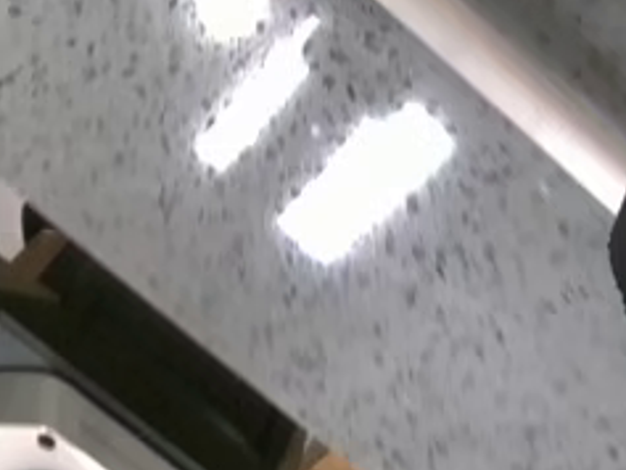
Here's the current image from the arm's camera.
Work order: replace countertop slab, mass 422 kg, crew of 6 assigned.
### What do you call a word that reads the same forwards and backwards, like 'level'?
A palindrome

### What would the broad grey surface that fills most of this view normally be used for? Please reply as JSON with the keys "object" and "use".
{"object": "countertop", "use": "a flat work surface for preparing or setting down things"}

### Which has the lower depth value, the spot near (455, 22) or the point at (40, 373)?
The spot near (455, 22).

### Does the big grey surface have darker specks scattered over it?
Yes, dark specks are scattered all over the grey surface.

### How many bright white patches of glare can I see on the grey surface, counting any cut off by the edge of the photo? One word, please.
Three

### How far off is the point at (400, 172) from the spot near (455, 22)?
Approximately 56 mm.

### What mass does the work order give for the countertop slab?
The work order gives the slab's mass as 422 kg.

